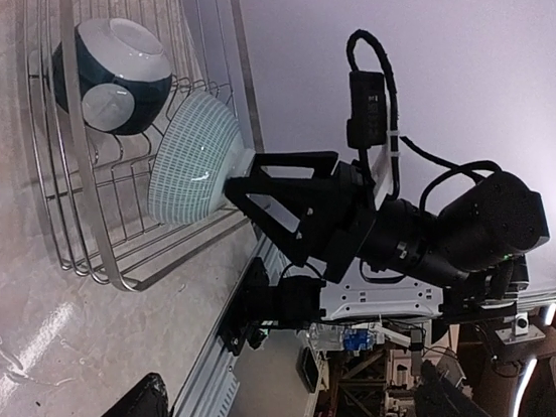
Could you estimate how far the point at x=172, y=132 is from the camera?
[1] 23.1 cm
[2] 11.6 cm
[1] 23.1 cm
Determine whether the point at x=224, y=359 is positioned at a distance of less than 36 cm from the camera.
[1] Yes
[2] No
[2] No
Is the point at x=387, y=179 more remote from the camera than the point at x=423, y=128?
[1] Yes
[2] No
[2] No
What's the length of the vector from the point at x=387, y=179 to the point at x=172, y=132?
[1] 7.8 cm
[2] 15.1 cm
[2] 15.1 cm
The point at x=224, y=359 and the point at x=112, y=53: distance?
[1] 184.4 cm
[2] 47.0 cm
[3] 365.1 cm
[4] 93.1 cm
[2] 47.0 cm
From the camera's point of view, is the point at x=426, y=169 or the point at x=112, y=53 farther away?
[1] the point at x=112, y=53
[2] the point at x=426, y=169
[2] the point at x=426, y=169
Find the depth of the point at x=380, y=9.
[1] 50.5 cm
[2] 98.5 cm
[3] 192.3 cm
[4] 25.9 cm
[1] 50.5 cm
